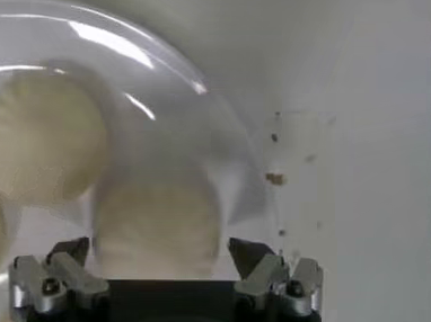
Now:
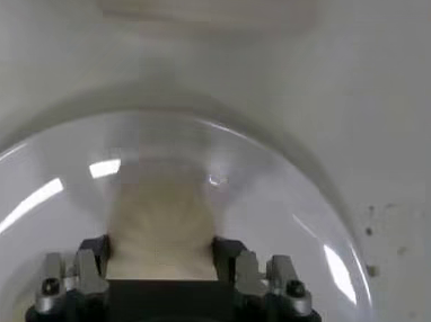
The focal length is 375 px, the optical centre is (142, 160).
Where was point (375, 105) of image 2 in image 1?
[280, 10]
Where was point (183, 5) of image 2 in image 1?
out of view
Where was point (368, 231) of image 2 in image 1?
[273, 137]
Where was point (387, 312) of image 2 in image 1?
[295, 223]
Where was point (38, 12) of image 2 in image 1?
out of view
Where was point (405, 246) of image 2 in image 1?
[313, 154]
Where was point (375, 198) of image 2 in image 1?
[281, 105]
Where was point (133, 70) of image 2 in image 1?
out of view
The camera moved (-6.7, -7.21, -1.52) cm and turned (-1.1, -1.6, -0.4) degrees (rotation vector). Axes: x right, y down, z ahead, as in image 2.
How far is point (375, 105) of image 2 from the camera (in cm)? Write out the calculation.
In image 1: (280, 10)
Lens distortion: small
Without the rotation = (280, 10) rotated by (1.1, 1.6, 0.4) degrees = (294, 1)
Disparity in y = 1 - 105 = -104 px
Pixels from centre = 1 - 160 = -159 px
Depth = (focal length * move down - pixels from centre * move ahead) / disparity = (375 * (-7.21) - (-159) * (-1.52)) / (-104) = (-2703.75 - 241.68) / (-104) = -2945.43 / (-104) = 28.3 cm
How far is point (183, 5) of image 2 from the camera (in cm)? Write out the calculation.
In image 1: out of view, so can't triangulate
Depth by eye ~ 26.2 cm
